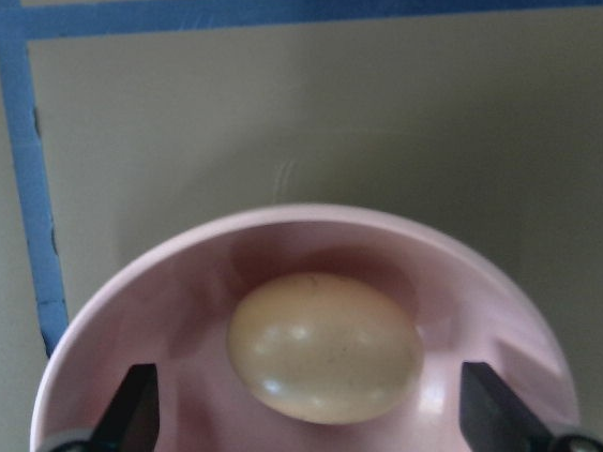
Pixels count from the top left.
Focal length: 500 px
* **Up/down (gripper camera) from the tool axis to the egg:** up
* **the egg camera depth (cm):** 13.7
